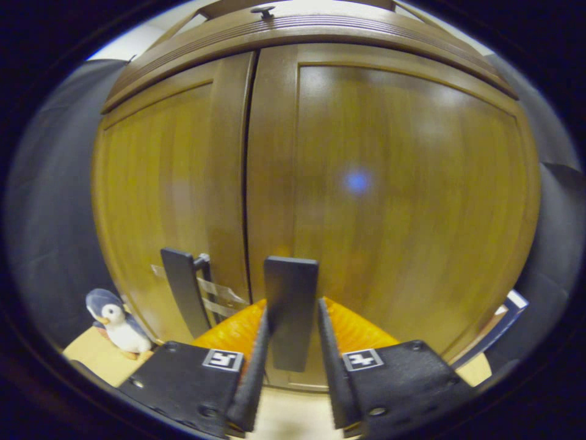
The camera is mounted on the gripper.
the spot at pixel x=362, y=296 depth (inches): 5.4
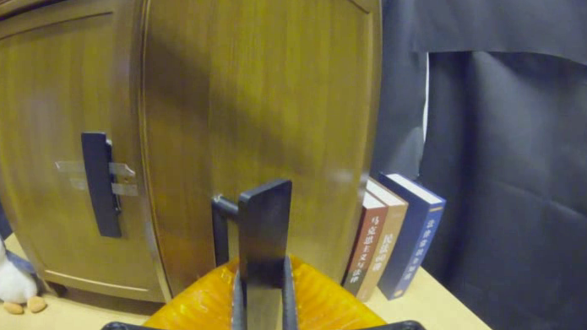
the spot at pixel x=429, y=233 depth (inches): 17.8
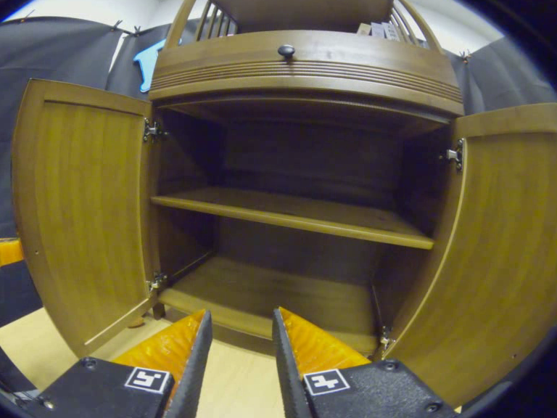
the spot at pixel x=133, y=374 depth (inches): 2.1
